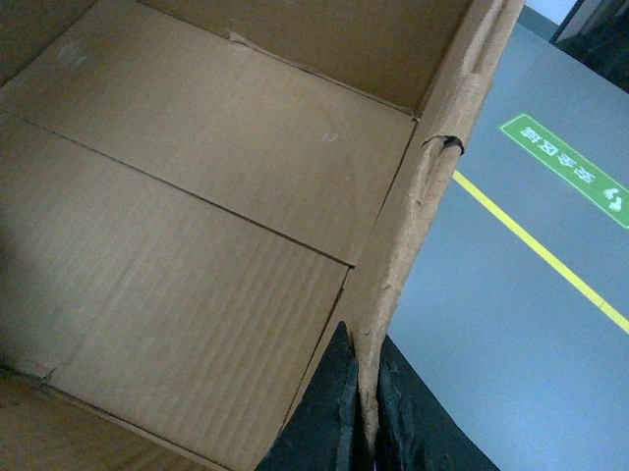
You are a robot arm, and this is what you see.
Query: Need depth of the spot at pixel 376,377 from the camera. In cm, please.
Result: approximately 7.5 cm
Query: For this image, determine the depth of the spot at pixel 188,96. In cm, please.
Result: approximately 31.1 cm
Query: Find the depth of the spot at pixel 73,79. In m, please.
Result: approximately 0.304 m
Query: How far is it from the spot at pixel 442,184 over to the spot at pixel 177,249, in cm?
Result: approximately 21.6 cm
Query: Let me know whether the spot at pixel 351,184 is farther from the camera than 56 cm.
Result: no
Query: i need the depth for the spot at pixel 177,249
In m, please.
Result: approximately 0.265 m
